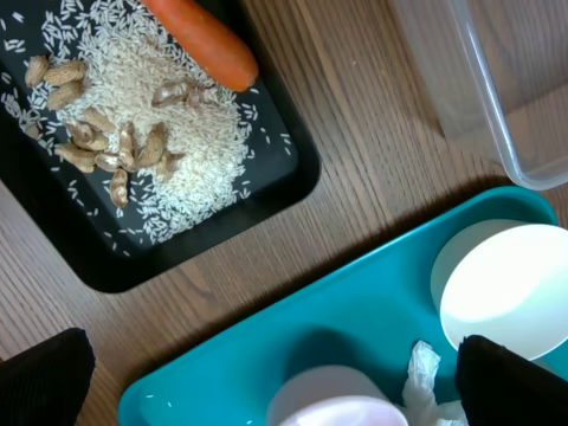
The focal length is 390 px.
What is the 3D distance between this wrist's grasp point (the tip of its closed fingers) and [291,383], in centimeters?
25.5

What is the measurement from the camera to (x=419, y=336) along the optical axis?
34.9 cm

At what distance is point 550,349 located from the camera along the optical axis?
0.997 ft

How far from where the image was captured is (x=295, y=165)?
0.29m

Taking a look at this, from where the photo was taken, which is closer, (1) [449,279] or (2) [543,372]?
(2) [543,372]

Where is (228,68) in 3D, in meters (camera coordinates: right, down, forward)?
(-0.035, -0.091, 0.242)

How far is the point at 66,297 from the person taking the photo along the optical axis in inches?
12.30

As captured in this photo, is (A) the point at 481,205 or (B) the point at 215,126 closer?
(B) the point at 215,126

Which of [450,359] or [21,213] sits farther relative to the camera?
[450,359]

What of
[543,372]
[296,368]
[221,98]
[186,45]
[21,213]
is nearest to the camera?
[543,372]

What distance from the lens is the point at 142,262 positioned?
301mm

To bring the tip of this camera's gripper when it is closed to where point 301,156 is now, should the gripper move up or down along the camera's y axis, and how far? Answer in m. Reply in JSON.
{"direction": "up", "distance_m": 0.076}

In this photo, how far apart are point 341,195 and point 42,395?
9.87 inches

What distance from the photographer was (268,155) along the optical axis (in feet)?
0.94

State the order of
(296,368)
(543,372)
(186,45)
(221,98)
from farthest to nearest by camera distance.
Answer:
(296,368) → (221,98) → (186,45) → (543,372)

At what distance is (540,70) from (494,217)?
0.373ft

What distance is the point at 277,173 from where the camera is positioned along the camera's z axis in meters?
0.29

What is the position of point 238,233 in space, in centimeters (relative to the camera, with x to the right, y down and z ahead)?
(-3.4, 1.5, 28.6)

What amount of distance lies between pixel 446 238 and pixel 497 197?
5.0cm

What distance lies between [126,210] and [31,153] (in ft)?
0.25

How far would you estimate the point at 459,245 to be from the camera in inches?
11.72

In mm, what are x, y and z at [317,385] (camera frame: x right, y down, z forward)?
(27, 139, 310)

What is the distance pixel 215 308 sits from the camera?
0.33 m

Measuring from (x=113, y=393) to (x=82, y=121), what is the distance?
0.802ft

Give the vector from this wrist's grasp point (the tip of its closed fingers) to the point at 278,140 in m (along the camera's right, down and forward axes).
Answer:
(-0.001, -0.087, 0.187)

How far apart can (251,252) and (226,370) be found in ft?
0.39

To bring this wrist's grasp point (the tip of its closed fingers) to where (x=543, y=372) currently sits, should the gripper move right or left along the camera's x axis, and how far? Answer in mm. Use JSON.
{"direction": "right", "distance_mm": 52}
